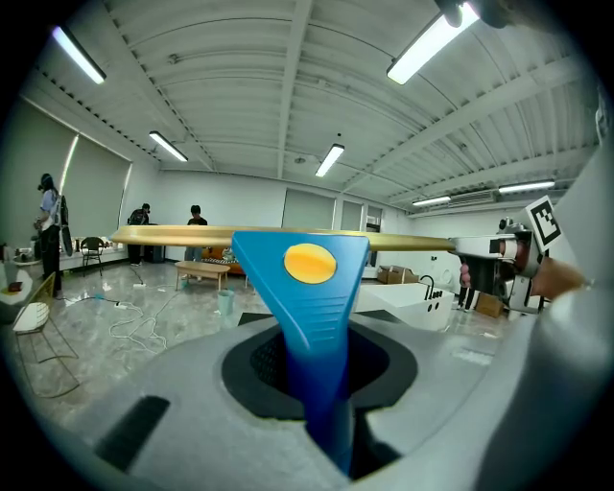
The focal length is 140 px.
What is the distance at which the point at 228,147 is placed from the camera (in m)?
2.514

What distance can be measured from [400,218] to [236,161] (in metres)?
5.814

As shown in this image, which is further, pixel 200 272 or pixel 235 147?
pixel 235 147

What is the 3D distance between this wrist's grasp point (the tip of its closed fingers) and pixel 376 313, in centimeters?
82.3

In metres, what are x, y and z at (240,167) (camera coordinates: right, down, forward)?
(-1.919, -2.050, 3.433)

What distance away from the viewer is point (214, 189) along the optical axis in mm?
3481

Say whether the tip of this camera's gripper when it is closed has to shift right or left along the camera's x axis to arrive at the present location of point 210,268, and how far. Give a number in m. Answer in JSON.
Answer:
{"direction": "left", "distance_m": 1.742}

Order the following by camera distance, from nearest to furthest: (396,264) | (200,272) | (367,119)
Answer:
(367,119)
(200,272)
(396,264)

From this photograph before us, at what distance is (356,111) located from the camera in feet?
4.945

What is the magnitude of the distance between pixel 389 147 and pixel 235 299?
372.1 centimetres

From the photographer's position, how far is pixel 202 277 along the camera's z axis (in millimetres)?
2729

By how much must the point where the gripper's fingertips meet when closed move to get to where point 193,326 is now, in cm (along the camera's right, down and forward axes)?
(-136.0, 90.6, 114.4)

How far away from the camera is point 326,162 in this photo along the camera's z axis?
243.3 cm

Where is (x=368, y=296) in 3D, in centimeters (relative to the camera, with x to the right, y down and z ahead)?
(74.6, 70.1, 175.3)

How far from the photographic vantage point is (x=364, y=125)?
68.18 inches

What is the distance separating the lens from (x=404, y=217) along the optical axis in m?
5.152

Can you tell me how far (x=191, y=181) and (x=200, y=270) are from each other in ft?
9.857

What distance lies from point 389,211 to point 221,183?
561.9cm

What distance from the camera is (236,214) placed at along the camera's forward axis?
145.38 inches

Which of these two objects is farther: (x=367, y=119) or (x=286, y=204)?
(x=286, y=204)

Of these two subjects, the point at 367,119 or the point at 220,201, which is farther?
the point at 220,201

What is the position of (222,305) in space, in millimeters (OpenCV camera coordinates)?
(-1173, 822, 1647)

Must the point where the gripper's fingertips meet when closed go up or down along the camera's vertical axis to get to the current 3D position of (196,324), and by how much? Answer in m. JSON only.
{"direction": "down", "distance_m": 0.905}

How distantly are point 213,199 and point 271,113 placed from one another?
288.7 cm

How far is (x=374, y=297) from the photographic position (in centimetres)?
164.1

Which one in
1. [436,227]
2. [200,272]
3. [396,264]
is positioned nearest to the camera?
[200,272]

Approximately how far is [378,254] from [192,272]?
5245 mm
